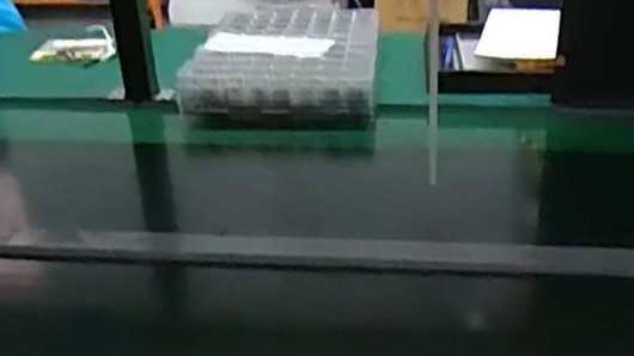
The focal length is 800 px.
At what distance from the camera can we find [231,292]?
149.8 centimetres

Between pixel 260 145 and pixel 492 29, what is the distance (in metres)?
0.475

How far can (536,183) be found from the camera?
1.291 m

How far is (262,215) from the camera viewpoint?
4.503ft

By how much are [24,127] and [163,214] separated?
0.650 meters

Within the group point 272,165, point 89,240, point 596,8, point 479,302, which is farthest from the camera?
point 479,302

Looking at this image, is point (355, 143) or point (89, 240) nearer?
point (89, 240)

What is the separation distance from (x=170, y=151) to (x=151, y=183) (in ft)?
0.310

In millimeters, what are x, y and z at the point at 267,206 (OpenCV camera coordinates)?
(-83, 49, 1359)

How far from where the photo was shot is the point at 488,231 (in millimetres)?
1309

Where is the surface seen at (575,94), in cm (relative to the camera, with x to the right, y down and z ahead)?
(40.2, -12.8, 124.2)

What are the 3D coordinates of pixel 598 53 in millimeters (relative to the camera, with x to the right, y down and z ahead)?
(426, -188, 1214)

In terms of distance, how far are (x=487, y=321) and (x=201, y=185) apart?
58.9 cm

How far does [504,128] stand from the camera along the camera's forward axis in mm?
1274

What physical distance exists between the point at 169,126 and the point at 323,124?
0.258 m

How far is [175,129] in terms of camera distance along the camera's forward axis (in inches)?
49.99

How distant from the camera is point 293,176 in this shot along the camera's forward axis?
1.312m

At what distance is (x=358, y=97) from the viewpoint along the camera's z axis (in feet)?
3.956

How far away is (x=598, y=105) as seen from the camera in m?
1.251

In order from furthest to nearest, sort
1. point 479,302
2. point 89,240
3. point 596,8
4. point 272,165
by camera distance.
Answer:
point 479,302, point 272,165, point 596,8, point 89,240

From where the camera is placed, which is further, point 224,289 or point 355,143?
point 224,289

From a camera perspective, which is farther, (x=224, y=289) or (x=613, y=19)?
(x=224, y=289)

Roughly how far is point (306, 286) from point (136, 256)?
63.4 cm
